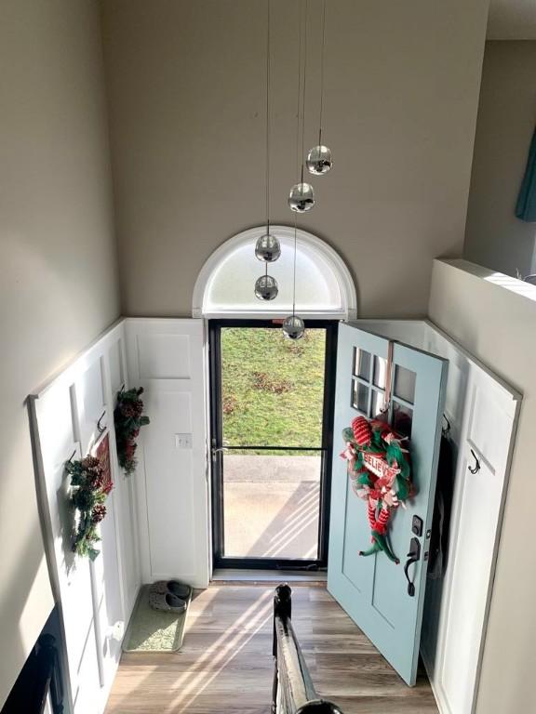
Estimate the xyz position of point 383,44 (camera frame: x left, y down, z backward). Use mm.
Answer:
(-701, -1895, -3059)

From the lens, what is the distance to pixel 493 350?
95.5 inches

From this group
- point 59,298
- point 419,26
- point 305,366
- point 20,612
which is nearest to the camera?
point 20,612

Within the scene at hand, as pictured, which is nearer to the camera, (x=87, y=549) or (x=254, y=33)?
(x=87, y=549)

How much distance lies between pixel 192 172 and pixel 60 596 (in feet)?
8.21

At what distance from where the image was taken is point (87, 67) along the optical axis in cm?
276

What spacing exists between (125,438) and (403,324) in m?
2.03

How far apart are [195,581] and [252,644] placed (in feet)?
2.31

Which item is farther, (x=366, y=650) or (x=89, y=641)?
(x=366, y=650)

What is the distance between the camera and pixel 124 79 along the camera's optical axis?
10.2 ft

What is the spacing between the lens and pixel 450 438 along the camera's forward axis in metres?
2.99

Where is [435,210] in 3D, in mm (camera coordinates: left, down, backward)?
(-1096, -961, -3316)

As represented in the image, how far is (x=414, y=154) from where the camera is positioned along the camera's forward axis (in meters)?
3.22

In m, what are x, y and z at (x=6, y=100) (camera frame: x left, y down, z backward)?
(0.96, -0.94, -1.85)

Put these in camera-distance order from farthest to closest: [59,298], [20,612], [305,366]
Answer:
[305,366] > [59,298] > [20,612]

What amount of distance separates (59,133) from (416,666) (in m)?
3.62

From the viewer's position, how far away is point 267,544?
14.0ft

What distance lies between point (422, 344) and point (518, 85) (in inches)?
77.9

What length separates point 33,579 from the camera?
203 centimetres

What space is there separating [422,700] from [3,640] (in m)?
2.58

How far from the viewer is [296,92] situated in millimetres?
3137

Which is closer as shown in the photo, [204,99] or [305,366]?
[204,99]

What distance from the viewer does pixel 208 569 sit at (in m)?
4.02
